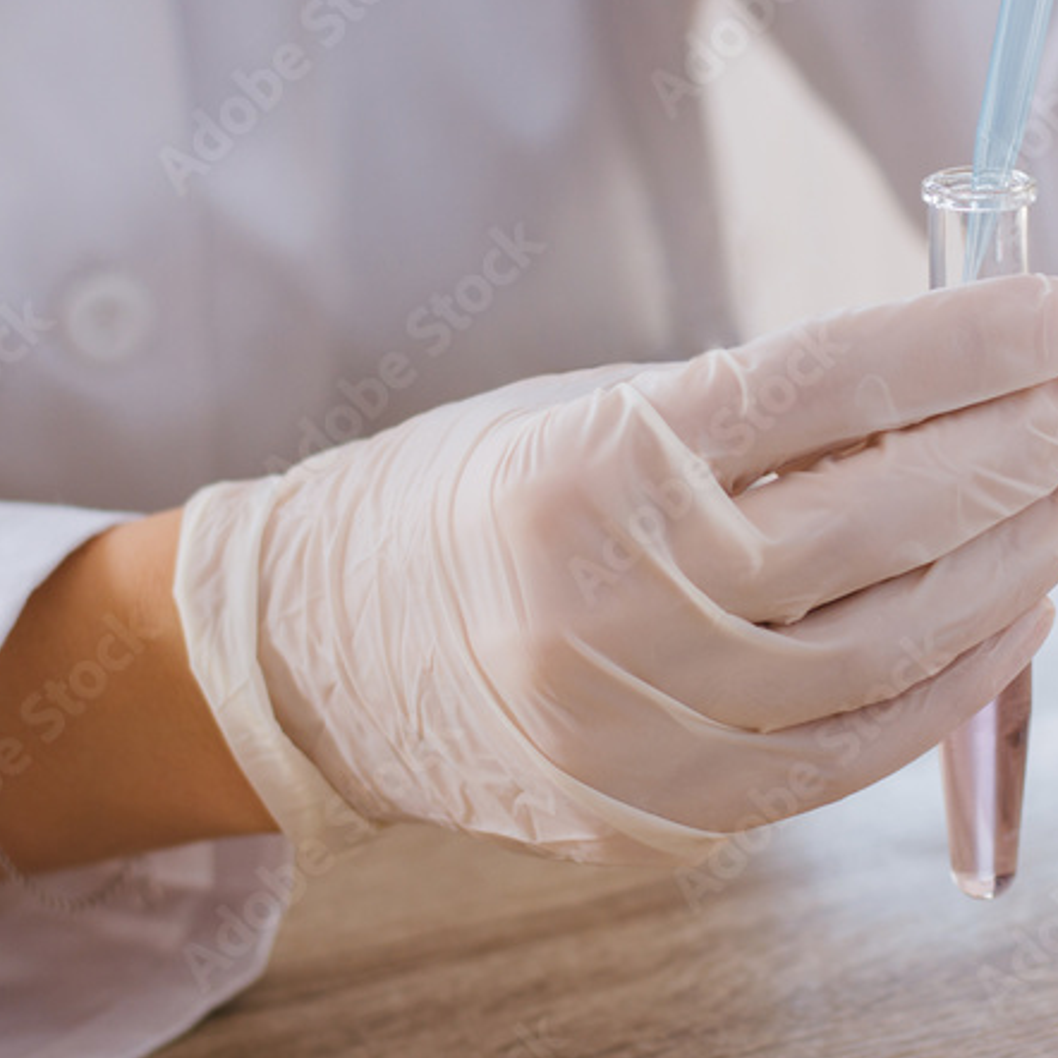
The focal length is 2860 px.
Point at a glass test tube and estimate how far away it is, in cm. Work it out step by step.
Pixel: (994, 728)
Edges: (965, 168), (987, 894)
Size in pixels = √((987 − 965)² + (894 − 168)²) = 726 px
Physical size ≈ 11.9 cm
Distance from the camera = focal length × physical size ÷ size in pixels = 2860 × 11.9 ÷ 726 = 46.9 cm
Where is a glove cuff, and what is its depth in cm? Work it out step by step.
Pixel: (240, 666)
Edges: (197, 494), (307, 853)
Size in pixels = √((307 − 197)² + (853 − 494)²) = 375 px
Physical size ≈ 6.5 cm
Distance from the camera = focal length × physical size ÷ size in pixels = 2860 × 6.5 ÷ 375 = 49.6 cm
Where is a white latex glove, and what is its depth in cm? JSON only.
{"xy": [664, 580], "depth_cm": 44.2}
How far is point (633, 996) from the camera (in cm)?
50.4
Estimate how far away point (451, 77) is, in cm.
69.6
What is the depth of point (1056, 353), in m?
0.455
